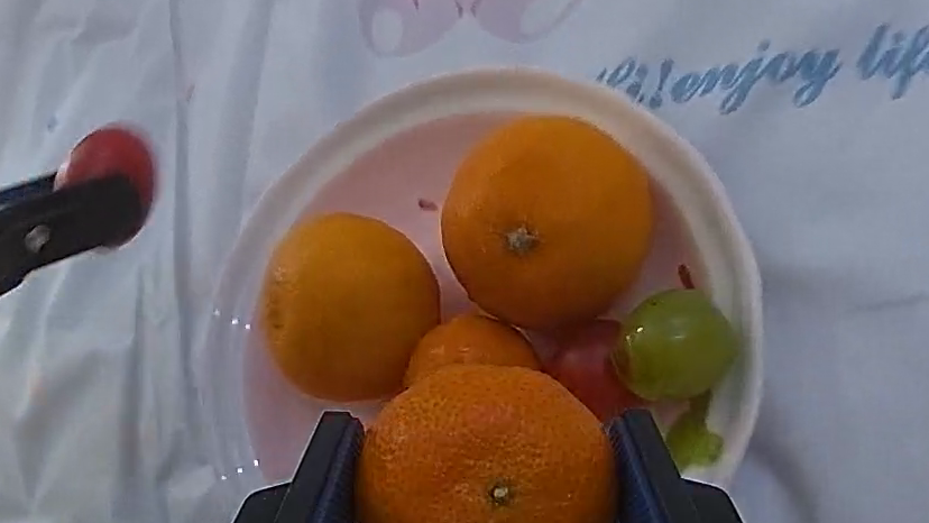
Comparing closeness to the camera, which of these claims is a mistake: the green fruit @ (679, 346) is nearer or the orange @ (486, 471) is nearer? Return JSON.
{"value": "the green fruit is nearer"}
If the camera fired its flash, would the green fruit @ (679, 346) catch less of that light than the orange @ (486, 471)? Return JSON.
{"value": "yes"}
